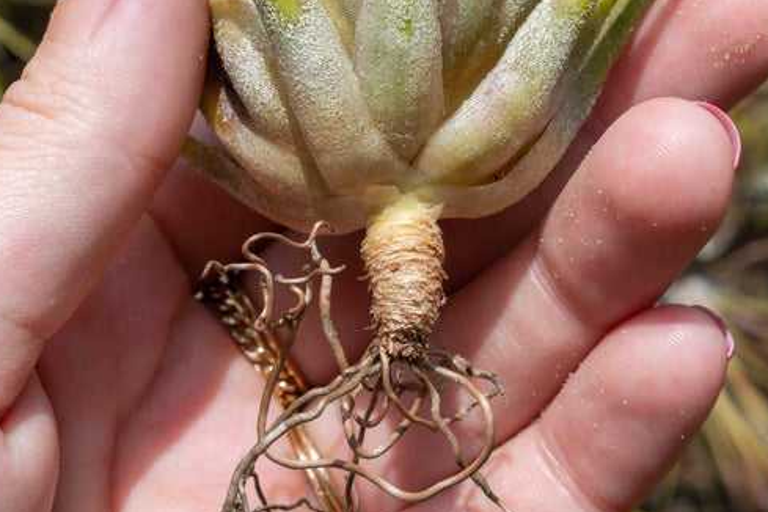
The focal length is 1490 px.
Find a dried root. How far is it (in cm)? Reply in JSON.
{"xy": [352, 405], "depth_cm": 16.1}
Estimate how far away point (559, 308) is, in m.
0.179
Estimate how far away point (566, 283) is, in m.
0.176
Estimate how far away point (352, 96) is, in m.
0.149
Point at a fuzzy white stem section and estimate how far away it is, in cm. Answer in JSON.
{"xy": [404, 272], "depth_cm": 15.2}
